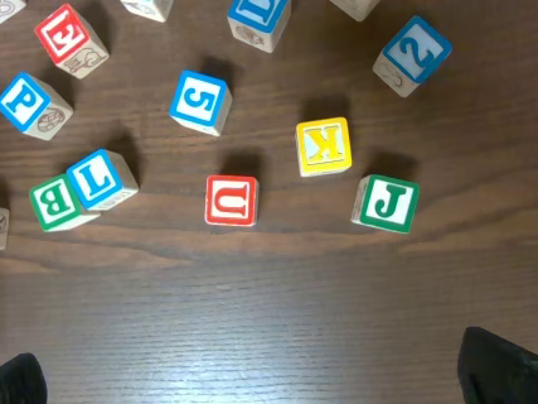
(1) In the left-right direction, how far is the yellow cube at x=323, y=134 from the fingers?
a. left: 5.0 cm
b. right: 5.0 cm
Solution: b
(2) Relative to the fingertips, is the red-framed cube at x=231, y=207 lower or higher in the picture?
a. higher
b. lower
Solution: a
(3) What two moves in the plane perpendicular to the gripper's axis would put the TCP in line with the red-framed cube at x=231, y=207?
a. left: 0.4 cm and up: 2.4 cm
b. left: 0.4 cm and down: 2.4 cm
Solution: b
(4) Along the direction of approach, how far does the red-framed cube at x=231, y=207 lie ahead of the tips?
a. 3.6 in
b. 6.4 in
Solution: b
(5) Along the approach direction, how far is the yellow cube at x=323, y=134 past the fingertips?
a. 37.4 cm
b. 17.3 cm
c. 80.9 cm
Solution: b
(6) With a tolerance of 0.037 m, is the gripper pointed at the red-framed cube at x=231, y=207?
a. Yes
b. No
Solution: a
